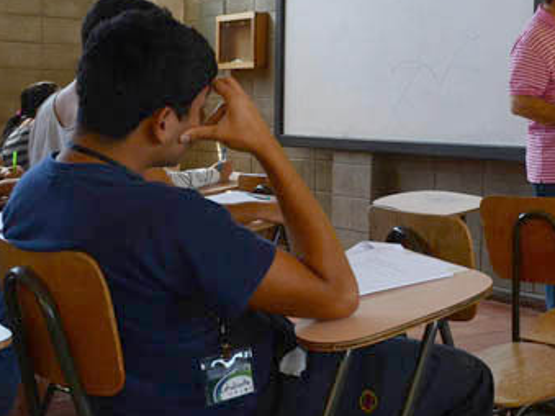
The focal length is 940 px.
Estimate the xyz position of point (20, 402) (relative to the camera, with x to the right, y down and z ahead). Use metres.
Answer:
(-0.88, 0.66, 3.31)

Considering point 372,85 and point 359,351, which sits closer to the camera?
point 359,351

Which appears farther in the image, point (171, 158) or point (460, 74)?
point (460, 74)

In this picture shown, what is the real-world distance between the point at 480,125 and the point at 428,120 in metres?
0.40

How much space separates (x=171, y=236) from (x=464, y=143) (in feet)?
12.6

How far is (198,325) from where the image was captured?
4.68 feet

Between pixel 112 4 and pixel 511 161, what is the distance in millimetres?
2846

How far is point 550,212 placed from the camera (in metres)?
2.30

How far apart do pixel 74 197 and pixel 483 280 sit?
0.70 metres

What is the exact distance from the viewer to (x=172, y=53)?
1424 mm

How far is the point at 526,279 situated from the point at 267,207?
0.73 m

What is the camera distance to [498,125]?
4.77m

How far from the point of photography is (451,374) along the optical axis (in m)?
1.63

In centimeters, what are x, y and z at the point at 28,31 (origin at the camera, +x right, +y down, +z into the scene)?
(-198, -141, 759)

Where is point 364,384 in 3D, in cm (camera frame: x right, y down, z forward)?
(14, 29, 155)

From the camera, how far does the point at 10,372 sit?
2.46 meters

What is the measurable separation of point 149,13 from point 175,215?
1.10 feet

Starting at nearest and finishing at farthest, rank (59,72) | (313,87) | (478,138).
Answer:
(478,138)
(313,87)
(59,72)

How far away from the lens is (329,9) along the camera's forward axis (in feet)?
19.3

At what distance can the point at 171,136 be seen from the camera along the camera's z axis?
1463 mm

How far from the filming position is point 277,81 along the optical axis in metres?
6.44

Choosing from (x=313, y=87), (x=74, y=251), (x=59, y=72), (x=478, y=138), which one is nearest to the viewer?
(x=74, y=251)

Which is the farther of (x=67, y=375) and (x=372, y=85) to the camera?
(x=372, y=85)
